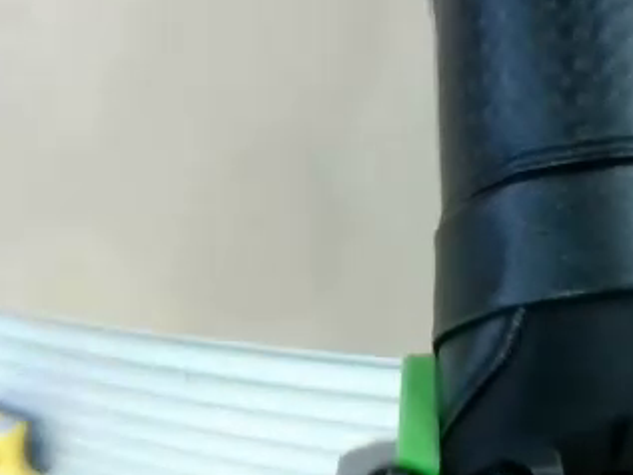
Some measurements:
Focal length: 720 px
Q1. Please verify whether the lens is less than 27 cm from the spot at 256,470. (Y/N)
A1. N

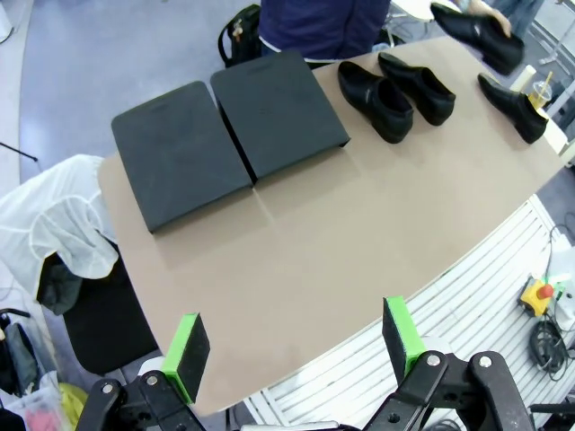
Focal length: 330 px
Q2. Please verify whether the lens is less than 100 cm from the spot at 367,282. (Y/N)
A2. Y

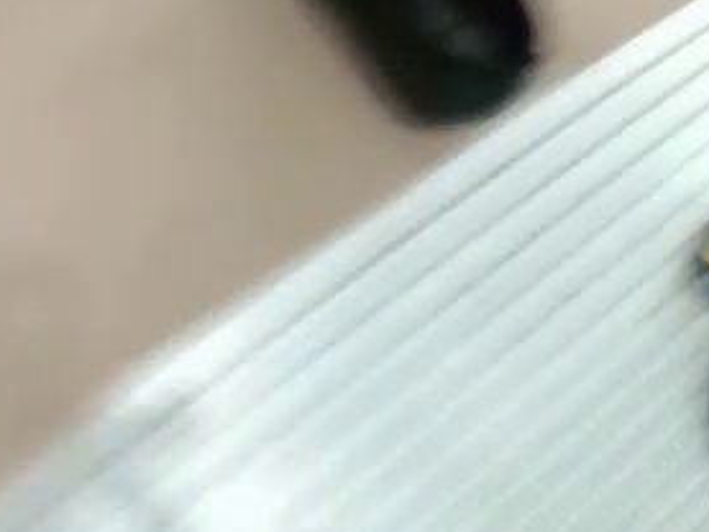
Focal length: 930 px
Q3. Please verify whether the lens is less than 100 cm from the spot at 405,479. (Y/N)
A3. Y

